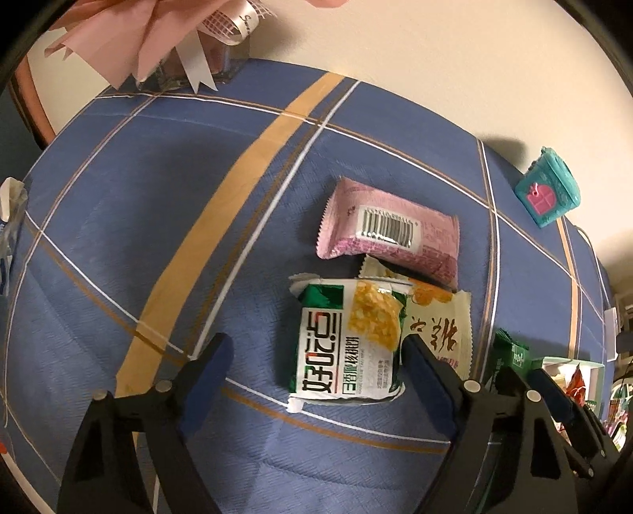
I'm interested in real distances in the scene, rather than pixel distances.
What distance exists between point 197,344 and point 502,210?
31.7 centimetres

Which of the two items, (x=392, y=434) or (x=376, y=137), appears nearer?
(x=392, y=434)

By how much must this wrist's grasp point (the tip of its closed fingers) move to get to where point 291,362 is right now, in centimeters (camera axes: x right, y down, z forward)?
(-1.4, 1.8, 0.4)

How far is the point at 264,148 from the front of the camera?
0.611 feet

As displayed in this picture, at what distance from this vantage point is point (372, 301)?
0.388 feet

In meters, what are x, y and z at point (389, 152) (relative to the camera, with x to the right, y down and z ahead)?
(0.071, -0.115, 0.206)

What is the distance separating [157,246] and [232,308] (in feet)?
0.236

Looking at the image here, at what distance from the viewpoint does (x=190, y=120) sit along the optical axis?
0.627 feet

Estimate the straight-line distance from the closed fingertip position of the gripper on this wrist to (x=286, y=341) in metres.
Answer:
0.019

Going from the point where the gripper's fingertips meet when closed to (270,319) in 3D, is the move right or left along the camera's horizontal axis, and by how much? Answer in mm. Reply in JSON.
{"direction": "left", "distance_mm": 27}

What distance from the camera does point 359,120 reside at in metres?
0.220

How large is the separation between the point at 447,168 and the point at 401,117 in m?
0.088

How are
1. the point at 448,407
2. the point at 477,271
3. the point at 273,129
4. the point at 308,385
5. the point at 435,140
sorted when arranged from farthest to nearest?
the point at 435,140 > the point at 273,129 > the point at 477,271 > the point at 308,385 > the point at 448,407

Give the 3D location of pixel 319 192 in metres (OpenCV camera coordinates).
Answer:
(0.003, -0.060, 0.177)

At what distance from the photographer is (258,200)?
167 millimetres

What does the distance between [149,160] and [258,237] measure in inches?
5.48

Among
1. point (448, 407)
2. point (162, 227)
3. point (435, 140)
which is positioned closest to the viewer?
point (448, 407)

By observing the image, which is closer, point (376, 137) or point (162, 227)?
point (162, 227)

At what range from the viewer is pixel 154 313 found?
12.9cm

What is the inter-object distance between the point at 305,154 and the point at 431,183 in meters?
0.119

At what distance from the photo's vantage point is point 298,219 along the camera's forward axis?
0.166m

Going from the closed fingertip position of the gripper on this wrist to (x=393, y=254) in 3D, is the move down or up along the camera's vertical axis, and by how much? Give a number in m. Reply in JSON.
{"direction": "up", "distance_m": 0.045}

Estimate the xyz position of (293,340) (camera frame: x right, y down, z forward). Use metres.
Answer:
(-0.013, 0.040, 0.139)

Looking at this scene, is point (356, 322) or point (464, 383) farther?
point (356, 322)

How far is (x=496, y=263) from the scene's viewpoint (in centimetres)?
18.3

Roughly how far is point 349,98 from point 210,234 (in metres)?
0.230

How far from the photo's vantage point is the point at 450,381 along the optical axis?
0.233ft
